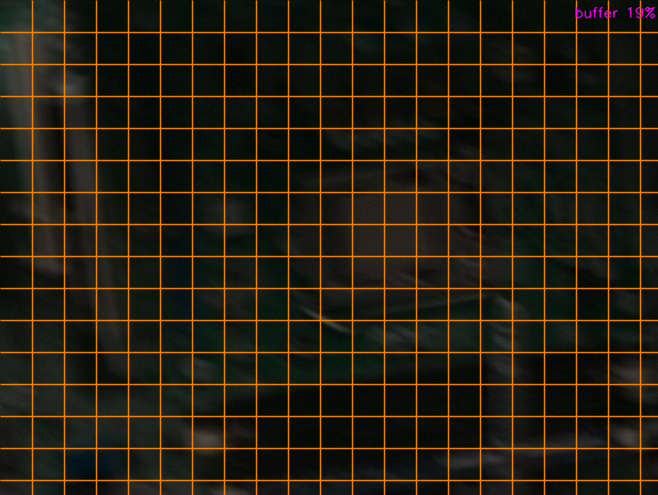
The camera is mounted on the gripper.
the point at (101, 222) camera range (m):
0.30
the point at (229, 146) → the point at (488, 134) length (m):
0.09
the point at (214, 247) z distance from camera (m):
0.37
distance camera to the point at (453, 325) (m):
0.36
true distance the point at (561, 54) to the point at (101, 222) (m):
0.17
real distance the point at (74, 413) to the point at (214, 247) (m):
0.08
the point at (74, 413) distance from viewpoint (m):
0.37
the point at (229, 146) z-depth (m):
0.37
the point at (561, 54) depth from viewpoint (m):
0.35
